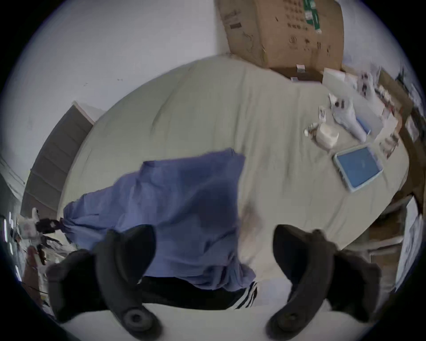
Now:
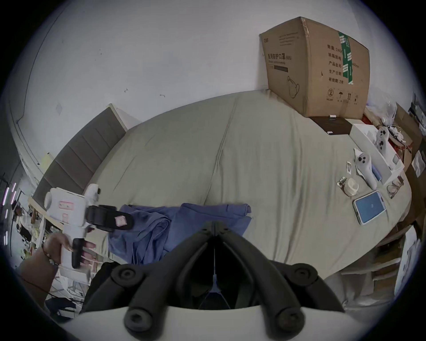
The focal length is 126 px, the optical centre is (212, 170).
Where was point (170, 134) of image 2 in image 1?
[123, 114]
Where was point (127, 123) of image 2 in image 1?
[93, 116]
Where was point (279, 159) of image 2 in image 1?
[219, 108]
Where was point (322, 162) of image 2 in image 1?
[280, 105]
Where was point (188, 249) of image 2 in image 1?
on the gripper
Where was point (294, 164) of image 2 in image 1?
[238, 110]
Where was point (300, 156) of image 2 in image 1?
[249, 101]
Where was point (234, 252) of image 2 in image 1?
on the gripper
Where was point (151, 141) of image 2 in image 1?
[107, 126]
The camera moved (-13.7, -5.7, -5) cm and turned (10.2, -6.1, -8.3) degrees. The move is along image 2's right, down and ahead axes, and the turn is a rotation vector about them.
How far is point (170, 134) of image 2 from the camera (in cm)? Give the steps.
Match in image 1: (123, 114)
Lens distortion: too large to triangulate
Estimated depth ≈ 65.9 cm
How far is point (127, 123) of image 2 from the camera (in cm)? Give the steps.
Match in image 1: (93, 116)
Lens distortion: too large to triangulate
Estimated depth ≈ 113.8 cm
